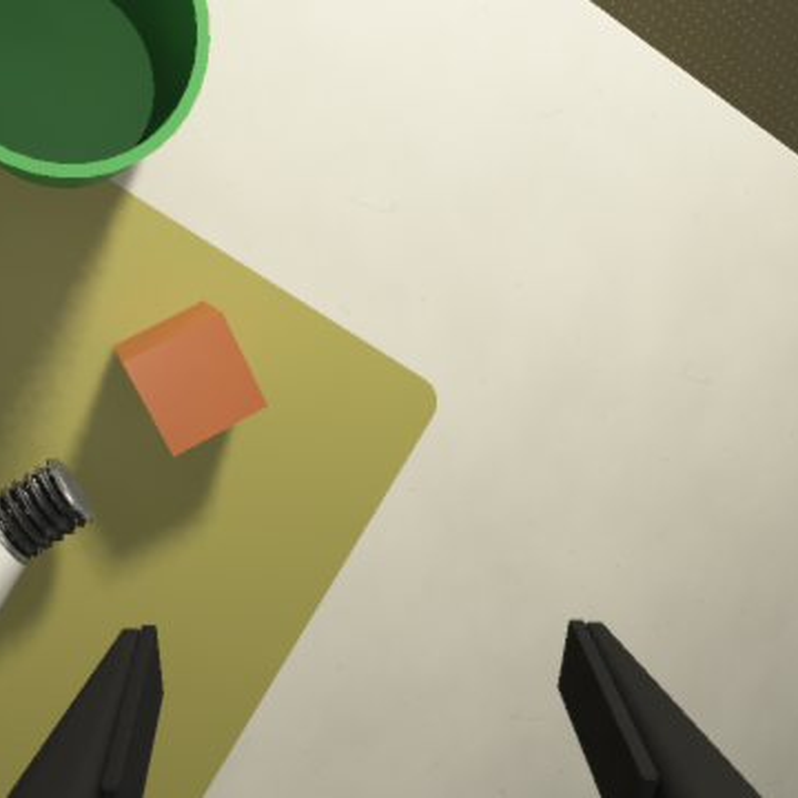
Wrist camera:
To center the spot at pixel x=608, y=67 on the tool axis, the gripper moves 0.115 m to the right and 0.080 m up.
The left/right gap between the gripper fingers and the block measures 0.045 m to the left.
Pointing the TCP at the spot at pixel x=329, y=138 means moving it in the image up.
